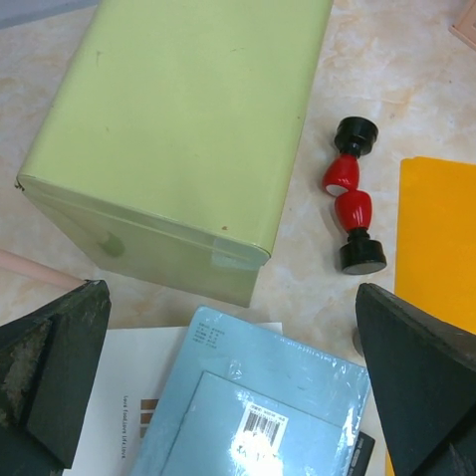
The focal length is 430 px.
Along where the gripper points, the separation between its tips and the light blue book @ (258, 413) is 27 millimeters.
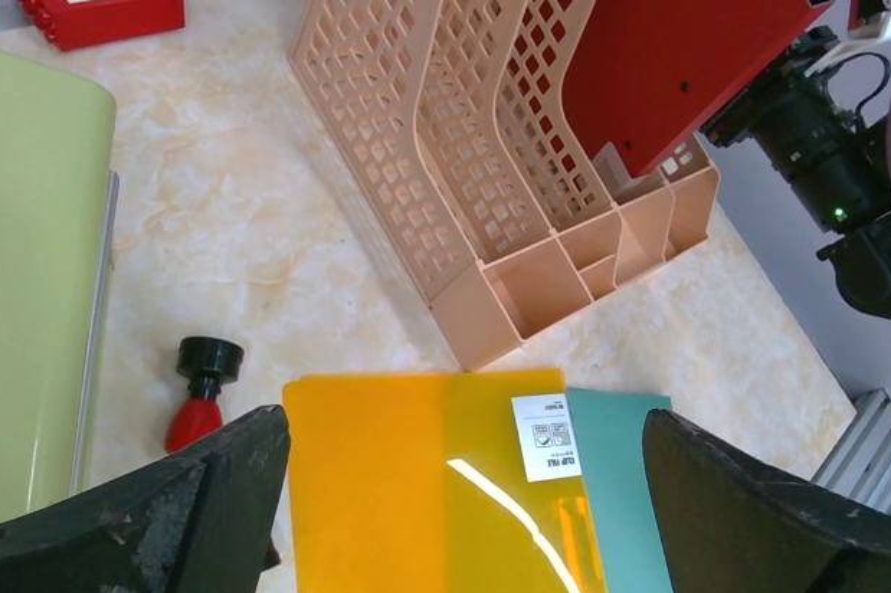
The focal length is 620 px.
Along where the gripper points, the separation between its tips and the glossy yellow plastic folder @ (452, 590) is 77 millimeters.
